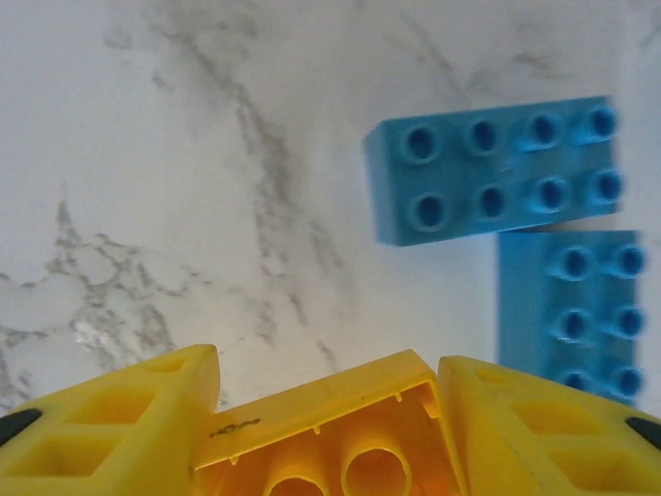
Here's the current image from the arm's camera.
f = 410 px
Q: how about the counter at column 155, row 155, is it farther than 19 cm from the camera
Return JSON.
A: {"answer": false}
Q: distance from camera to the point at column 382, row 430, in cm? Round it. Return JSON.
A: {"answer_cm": 8}
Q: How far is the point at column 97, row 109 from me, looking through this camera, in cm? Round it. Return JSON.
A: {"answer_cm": 11}
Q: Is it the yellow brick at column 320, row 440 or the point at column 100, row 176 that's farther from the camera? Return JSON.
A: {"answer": "point at column 100, row 176"}
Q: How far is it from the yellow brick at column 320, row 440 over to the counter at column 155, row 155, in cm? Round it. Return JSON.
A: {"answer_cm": 8}
